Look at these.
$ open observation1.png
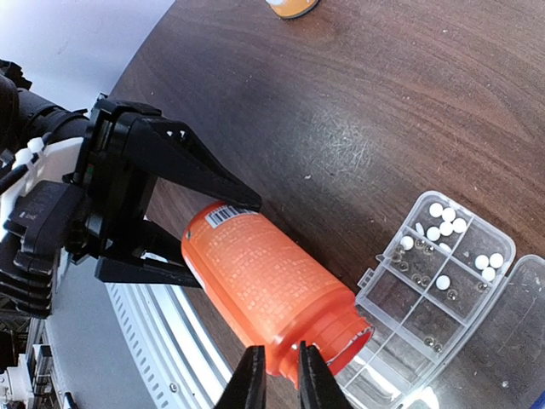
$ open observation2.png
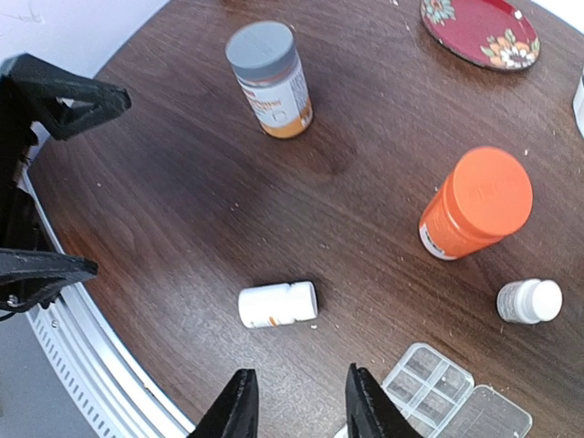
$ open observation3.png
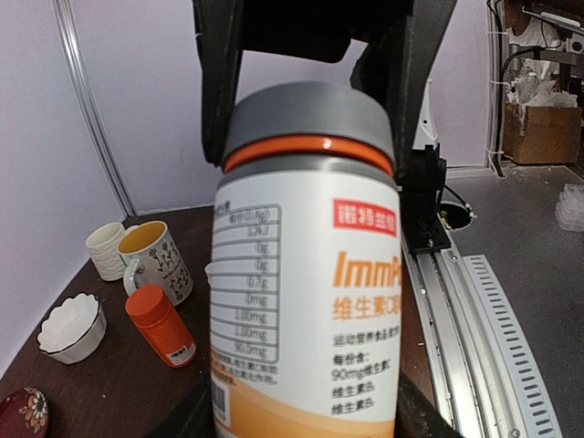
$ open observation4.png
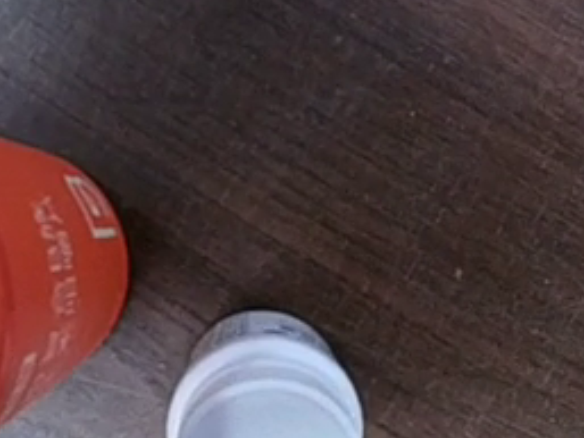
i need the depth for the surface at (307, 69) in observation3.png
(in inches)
23.6 in

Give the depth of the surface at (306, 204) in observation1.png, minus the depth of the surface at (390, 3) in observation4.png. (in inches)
1.4 in

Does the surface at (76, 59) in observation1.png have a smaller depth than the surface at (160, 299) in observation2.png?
No

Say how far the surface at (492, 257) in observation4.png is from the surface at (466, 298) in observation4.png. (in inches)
0.4 in

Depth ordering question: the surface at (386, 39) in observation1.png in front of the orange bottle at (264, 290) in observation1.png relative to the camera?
No

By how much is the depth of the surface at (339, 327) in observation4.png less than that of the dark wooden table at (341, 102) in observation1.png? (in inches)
1.5 in

